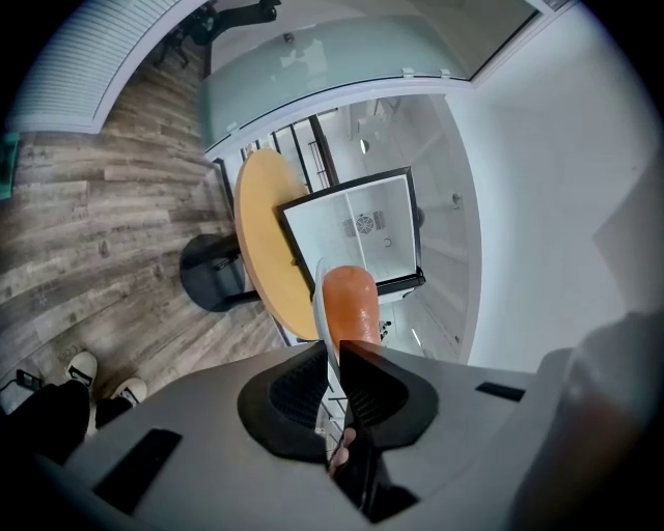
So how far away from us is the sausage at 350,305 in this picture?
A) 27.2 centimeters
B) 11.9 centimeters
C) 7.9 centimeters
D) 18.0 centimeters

B) 11.9 centimeters

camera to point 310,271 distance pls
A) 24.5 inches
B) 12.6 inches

A) 24.5 inches

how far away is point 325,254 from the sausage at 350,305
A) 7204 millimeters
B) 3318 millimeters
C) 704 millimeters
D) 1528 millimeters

C) 704 millimeters

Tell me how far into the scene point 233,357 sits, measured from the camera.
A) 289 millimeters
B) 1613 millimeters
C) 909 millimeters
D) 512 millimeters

C) 909 millimeters

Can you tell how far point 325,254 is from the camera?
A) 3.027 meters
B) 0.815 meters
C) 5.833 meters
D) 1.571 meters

B) 0.815 meters

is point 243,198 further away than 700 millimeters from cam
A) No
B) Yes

A) No

